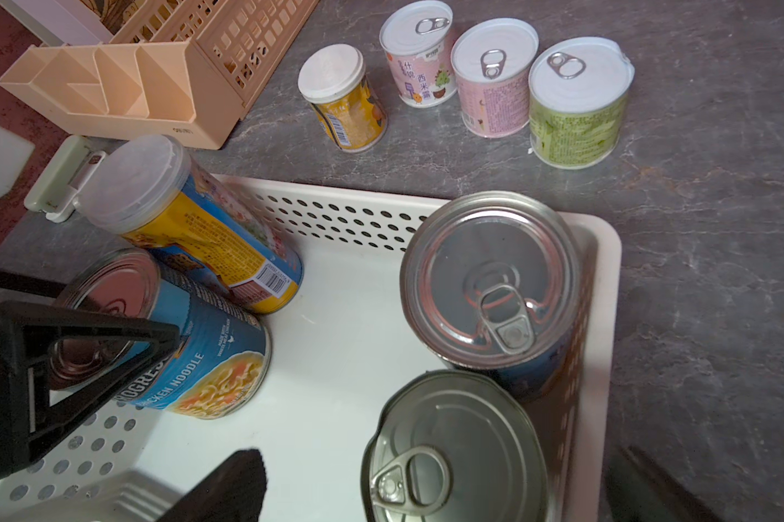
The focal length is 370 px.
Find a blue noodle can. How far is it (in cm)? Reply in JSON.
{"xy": [203, 355], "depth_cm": 24.3}
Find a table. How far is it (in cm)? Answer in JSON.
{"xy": [766, 223], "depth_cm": 26.1}
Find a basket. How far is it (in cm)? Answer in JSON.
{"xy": [608, 281], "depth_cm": 18.8}
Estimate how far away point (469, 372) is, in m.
0.161
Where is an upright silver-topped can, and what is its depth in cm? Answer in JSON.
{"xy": [457, 481], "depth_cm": 14.5}
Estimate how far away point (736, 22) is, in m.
0.345
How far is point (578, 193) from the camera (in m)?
0.311
